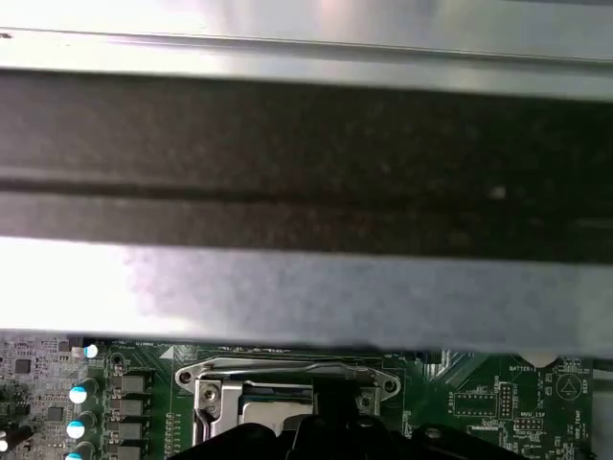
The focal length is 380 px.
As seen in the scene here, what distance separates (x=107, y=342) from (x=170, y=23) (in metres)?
0.17

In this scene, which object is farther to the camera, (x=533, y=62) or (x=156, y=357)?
(x=533, y=62)

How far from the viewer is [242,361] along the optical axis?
0.565 feet

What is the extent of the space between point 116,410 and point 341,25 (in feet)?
0.73

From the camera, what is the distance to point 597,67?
0.20 metres

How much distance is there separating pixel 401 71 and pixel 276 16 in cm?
7.4

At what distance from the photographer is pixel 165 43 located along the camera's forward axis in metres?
0.20

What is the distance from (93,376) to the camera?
173 mm

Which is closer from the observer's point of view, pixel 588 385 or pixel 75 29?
pixel 588 385

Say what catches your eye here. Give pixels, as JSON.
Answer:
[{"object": "wire lever", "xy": [288, 366]}]

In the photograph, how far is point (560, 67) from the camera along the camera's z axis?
20.5 cm

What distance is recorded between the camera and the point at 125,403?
0.17 m

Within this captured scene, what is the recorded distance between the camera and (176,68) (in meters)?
0.20

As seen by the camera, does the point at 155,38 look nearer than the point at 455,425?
No

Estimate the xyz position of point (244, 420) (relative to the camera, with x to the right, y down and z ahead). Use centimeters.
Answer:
(-2.7, 8.1, 16.6)

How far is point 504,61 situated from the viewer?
0.20 metres

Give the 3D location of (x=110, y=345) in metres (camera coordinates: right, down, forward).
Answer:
(-0.090, 0.051, 0.173)
